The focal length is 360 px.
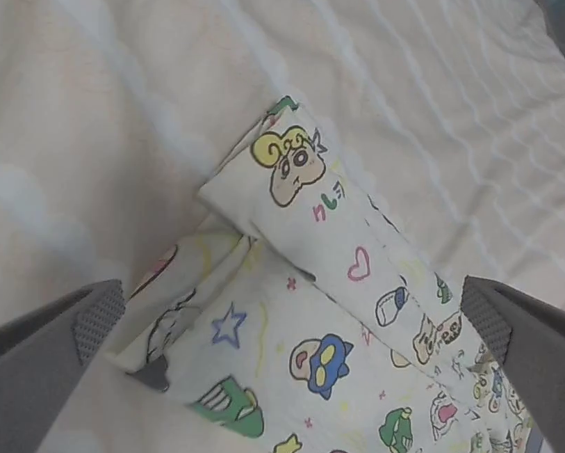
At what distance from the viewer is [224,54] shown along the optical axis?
7.30 inches

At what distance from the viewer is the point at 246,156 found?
0.161 metres

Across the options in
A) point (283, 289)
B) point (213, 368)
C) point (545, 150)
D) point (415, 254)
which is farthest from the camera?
point (545, 150)

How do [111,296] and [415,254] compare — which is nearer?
[111,296]

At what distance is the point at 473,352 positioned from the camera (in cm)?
40.4

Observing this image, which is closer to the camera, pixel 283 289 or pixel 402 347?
pixel 283 289

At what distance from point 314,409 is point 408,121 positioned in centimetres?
24.8

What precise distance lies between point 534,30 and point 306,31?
0.829 meters

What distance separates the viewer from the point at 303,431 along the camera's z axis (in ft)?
0.735

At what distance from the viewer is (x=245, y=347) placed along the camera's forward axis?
0.196 m

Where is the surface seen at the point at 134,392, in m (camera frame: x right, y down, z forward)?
(-0.068, 0.082, 0.166)

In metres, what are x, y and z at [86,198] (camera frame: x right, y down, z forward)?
(-0.085, -0.008, 0.148)

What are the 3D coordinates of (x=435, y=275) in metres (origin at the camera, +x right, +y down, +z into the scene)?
(0.133, 0.048, 0.312)

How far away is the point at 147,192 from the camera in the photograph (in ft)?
0.544

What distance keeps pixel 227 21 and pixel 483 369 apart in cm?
45.5

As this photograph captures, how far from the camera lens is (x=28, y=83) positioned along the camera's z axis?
0.125 metres

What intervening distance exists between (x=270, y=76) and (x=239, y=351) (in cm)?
15.8

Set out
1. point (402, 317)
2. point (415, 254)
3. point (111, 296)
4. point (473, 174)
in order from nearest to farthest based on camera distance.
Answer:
point (111, 296)
point (402, 317)
point (415, 254)
point (473, 174)

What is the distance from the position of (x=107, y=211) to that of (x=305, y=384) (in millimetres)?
157

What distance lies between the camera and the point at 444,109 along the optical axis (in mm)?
364

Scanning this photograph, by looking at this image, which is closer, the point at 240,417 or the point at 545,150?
the point at 240,417

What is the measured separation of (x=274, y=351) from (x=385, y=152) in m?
0.177

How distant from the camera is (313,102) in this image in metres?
0.232
